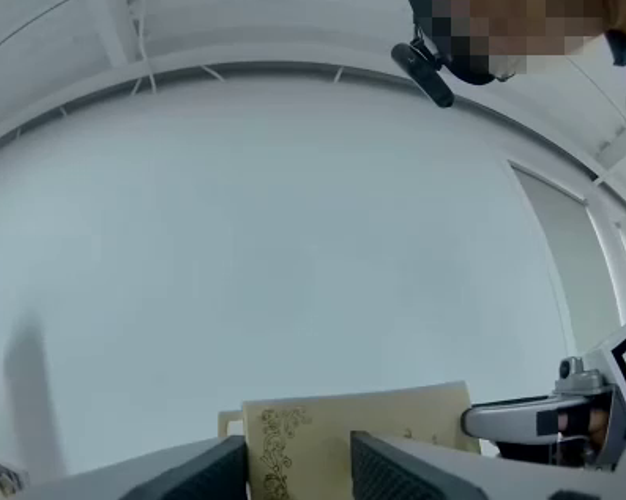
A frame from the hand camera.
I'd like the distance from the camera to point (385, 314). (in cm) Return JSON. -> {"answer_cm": 62.3}
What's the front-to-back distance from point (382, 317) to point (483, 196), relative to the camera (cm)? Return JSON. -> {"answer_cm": 35.3}
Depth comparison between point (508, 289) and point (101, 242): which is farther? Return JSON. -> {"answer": "point (508, 289)"}
